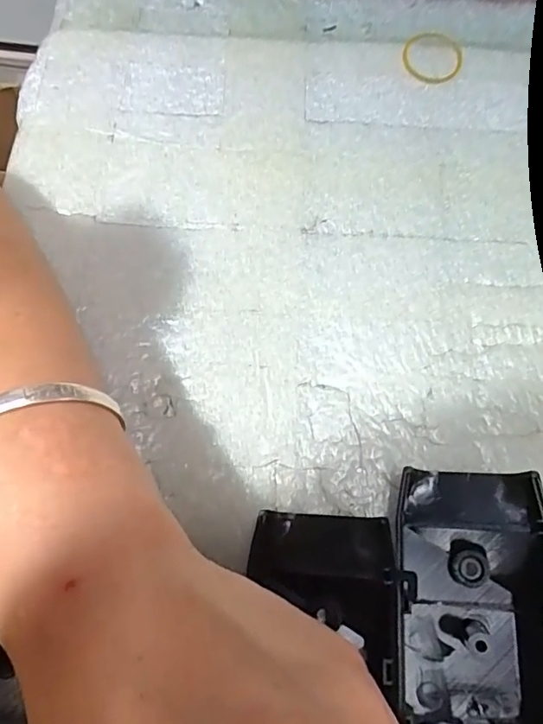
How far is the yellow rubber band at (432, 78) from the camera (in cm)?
26.7
